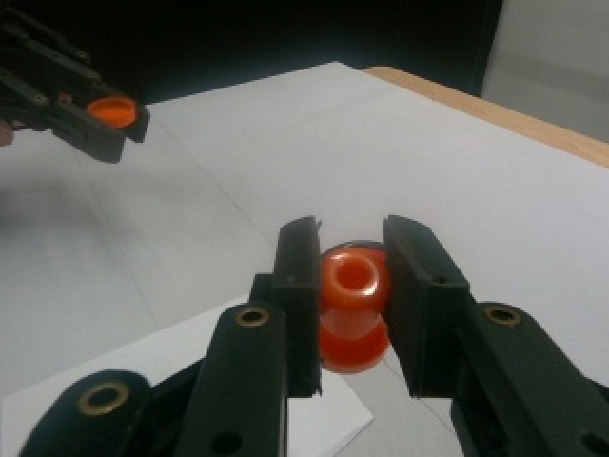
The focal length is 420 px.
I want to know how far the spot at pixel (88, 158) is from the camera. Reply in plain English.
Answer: Estimated at 395 millimetres.
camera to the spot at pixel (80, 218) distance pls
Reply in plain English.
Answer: Depth: 322 millimetres.
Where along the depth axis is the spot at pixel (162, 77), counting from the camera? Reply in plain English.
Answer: The depth is 657 millimetres.
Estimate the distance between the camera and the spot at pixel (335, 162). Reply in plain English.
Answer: Its depth is about 380 millimetres.
